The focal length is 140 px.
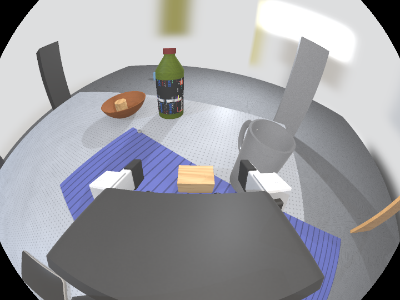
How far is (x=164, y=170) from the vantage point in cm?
23.0

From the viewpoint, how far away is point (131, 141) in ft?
0.901

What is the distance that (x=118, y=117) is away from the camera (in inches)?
12.24

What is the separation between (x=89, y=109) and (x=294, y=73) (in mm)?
1758

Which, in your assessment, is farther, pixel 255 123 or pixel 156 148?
pixel 156 148

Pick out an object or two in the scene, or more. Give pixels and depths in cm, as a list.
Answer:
- cylinder (120,105): 32.6 cm
- bottle (170,86): 27.8 cm
- mug (261,152): 14.0 cm
- block (196,179): 19.0 cm

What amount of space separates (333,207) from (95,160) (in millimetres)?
1818

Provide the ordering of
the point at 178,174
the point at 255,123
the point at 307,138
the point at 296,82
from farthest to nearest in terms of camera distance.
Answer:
the point at 307,138
the point at 296,82
the point at 178,174
the point at 255,123

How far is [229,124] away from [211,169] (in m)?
0.177

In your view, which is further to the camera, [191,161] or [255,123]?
[191,161]

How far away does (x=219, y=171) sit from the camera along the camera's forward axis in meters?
0.239

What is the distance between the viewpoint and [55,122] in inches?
12.69

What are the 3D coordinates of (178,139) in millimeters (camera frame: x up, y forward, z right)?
(22, 289, -46)

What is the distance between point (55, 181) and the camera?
174 millimetres

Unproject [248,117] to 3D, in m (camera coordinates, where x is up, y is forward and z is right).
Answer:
(0.099, 0.383, 0.145)

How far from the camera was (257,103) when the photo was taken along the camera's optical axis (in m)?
2.257

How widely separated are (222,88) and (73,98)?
259.3 cm

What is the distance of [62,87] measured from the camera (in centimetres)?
94.3
